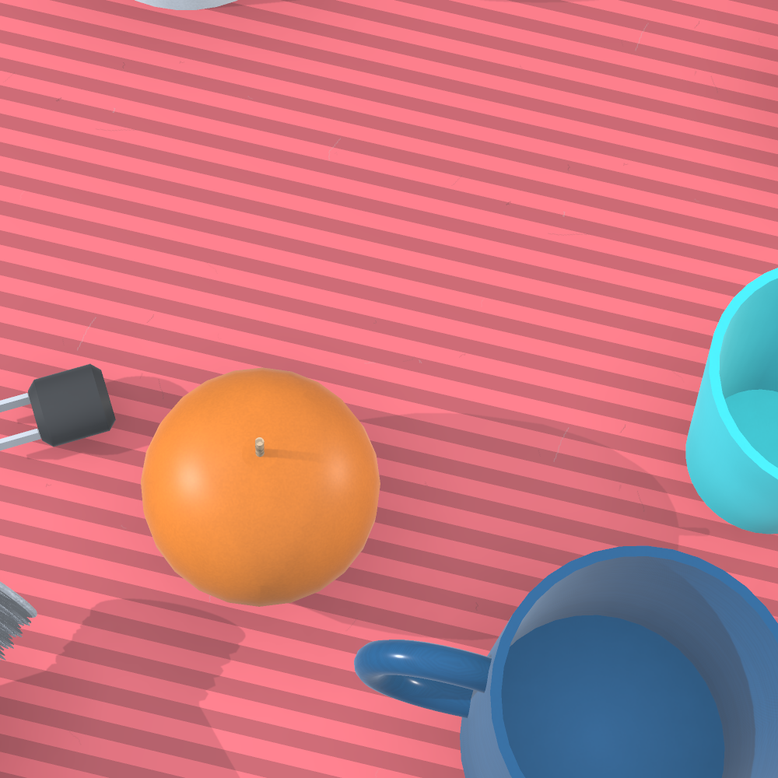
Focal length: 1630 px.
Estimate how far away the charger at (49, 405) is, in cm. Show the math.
Physical size ≈ 2.2 cm
Edges: (42, 378), (60, 444)
Size in pixels = √((60 − 42)² + (444 − 378)²) = 68 px
Distance from the camera = focal length × physical size ÷ size in pixels = 1630 × 2.2 ÷ 68 = 52.7 cm
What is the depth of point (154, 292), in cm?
55.4
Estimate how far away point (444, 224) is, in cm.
57.0
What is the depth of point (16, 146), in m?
0.570
